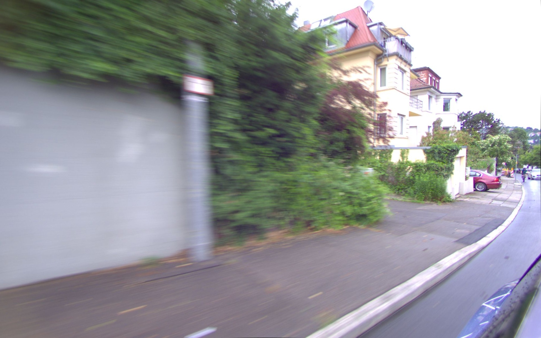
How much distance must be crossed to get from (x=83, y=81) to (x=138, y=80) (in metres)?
0.61

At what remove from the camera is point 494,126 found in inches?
2491

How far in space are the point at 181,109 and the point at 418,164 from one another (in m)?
13.1

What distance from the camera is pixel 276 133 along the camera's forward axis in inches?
199

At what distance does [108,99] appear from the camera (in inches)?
134

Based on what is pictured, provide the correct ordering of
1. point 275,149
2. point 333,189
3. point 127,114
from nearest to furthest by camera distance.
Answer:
point 127,114 → point 275,149 → point 333,189

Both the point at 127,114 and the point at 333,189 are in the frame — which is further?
the point at 333,189

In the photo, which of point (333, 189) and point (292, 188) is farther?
point (333, 189)

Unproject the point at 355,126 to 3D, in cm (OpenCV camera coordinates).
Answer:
(256, -110, 806)

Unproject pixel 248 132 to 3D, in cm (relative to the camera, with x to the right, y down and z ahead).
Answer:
(-32, -53, 471)

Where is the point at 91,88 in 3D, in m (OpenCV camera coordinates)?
(-2.07, -0.87, 3.30)

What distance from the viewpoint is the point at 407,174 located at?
1412 cm

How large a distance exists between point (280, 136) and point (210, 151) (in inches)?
53.7

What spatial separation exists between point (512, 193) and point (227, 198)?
20.1 meters

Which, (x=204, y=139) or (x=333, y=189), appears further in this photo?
(x=333, y=189)

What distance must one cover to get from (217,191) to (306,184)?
6.98 feet

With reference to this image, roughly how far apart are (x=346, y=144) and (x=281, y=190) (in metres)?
3.87

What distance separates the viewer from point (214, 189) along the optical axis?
4.32m

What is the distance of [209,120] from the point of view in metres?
4.07

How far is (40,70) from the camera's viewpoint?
118 inches

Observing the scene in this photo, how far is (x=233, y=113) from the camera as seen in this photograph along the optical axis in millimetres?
3975

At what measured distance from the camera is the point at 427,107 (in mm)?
27886

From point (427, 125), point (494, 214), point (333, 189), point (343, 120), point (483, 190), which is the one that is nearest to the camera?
point (333, 189)
